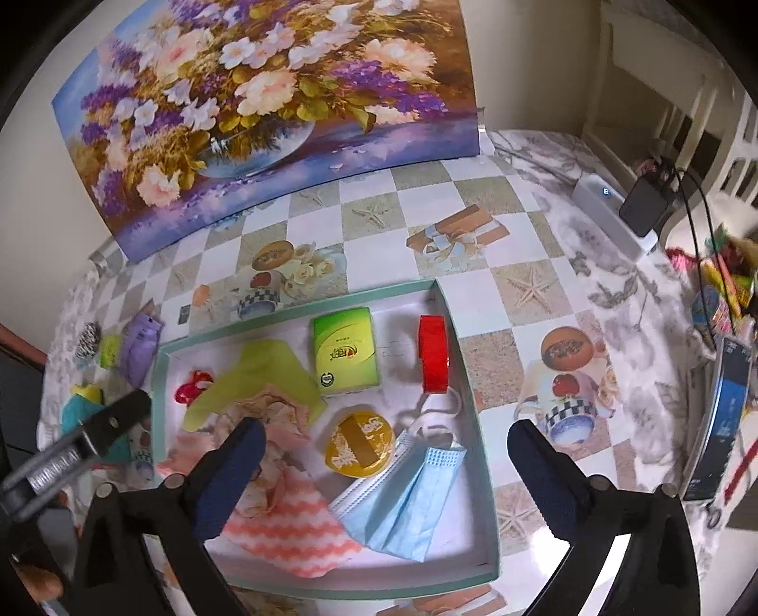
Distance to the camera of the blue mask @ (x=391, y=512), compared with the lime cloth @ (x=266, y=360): closer.
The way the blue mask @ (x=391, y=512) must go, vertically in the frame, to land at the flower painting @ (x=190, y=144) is up.
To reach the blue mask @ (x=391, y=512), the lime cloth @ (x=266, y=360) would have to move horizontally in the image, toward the right.
